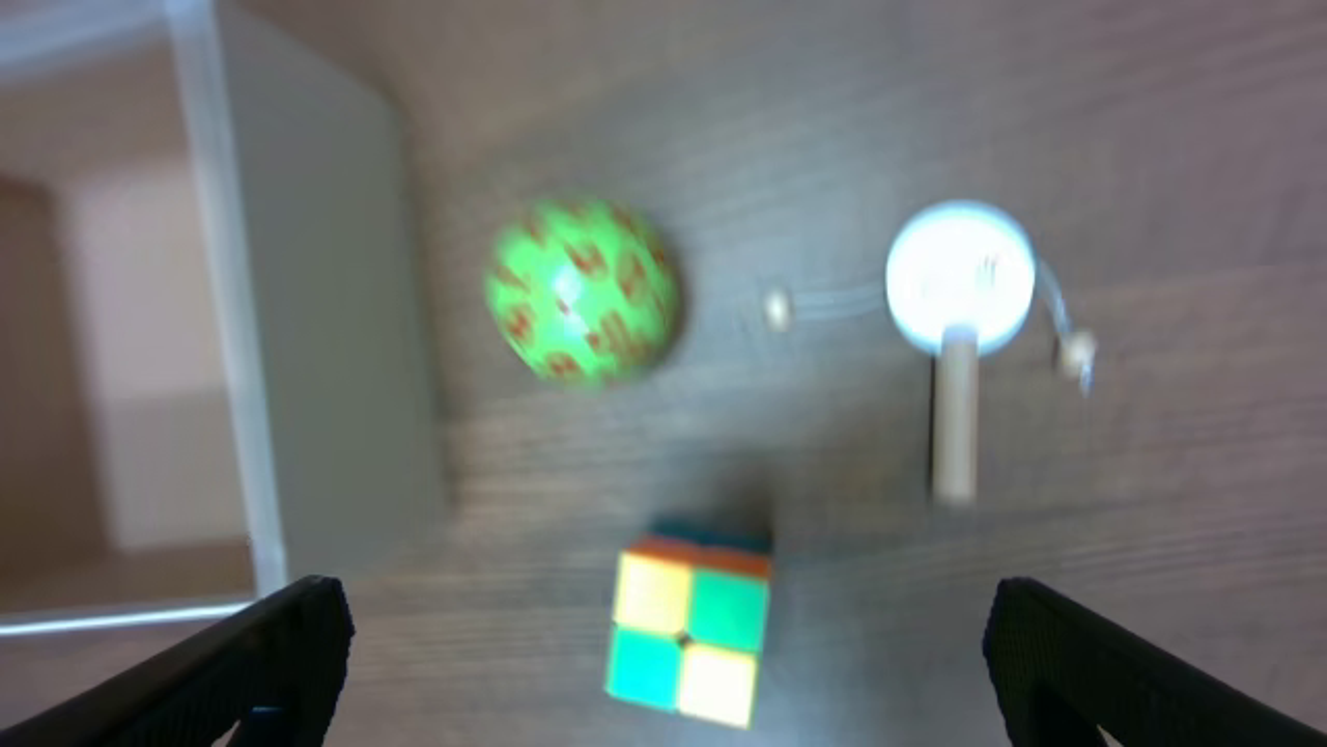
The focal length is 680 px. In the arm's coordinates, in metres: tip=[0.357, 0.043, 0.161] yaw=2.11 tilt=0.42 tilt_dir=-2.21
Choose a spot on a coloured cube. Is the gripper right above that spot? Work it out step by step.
Coloured cube: pixel (693, 588)
Where the gripper would land: (734, 442)
Error right in the image ≈ -0.010 m
Error up in the image ≈ -0.040 m
Image right, in the arm's axes = (cos(yaw), sin(yaw)) = (cos(2.11), sin(2.11)) = (-0.513, 0.858)
Image up, in the arm's axes = (-sin(yaw), cos(yaw)) = (-0.858, -0.513)
Move = error right * image right + error up * image up = -0.010 * (-0.513, 0.858) + (-0.040) * (-0.858, -0.513) = (0.039, 0.012) m
New position = tip + move = (0.357, 0.043) + (0.039, 0.012) = (0.396, 0.055) m
Length of the move = sqrt(0.039^2 + 0.012^2) = 0.041 m
Lined up (within 0.02 m)? 0.041 >= 0.02, so no
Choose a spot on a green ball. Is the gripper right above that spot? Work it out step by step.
Green ball: pixel (583, 281)
Where the gripper would land: (734, 442)
Error right in the image ≈ -0.043 m
Error up in the image ≈ 0.058 m
Image right, in the arm's axes = (cos(yaw), sin(yaw)) = (cos(2.11), sin(2.11)) = (-0.513, 0.858)
Image up, in the arm's axes = (-sin(yaw), cos(yaw)) = (-0.858, -0.513)
Move = error right * image right + error up * image up = -0.043 * (-0.513, 0.858) + 0.058 * (-0.858, -0.513) = (-0.028, -0.067) m
New position = tip + move = (0.357, 0.043) + (-0.028, -0.067) = (0.329, -0.024) m
Length of the move = sqrt((-0.028)^2 + (-0.067)^2) = 0.073 m
Lined up (within 0.02 m)? 0.073 >= 0.02, so no
